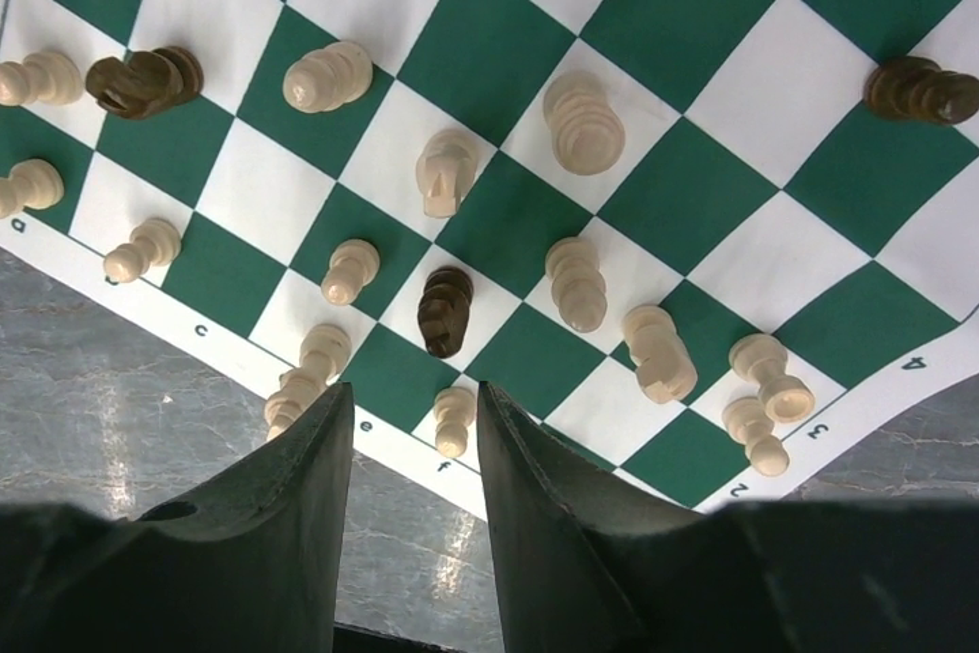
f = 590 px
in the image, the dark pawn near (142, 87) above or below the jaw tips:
Above
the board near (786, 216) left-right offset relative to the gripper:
Right by 11.2 centimetres
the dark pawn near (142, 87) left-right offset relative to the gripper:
Left by 7.1 centimetres
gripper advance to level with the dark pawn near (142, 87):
6.5 centimetres
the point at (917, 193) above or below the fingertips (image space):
Above
